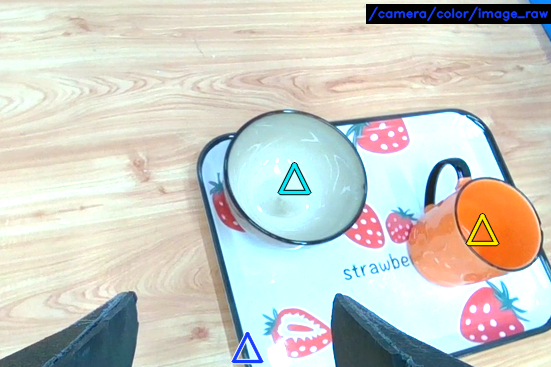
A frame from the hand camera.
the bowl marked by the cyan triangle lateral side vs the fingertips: right
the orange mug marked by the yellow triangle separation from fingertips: 38.8 centimeters
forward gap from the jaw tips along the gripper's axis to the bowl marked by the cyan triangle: 25.9 centimeters
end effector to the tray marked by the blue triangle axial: 10.4 centimeters
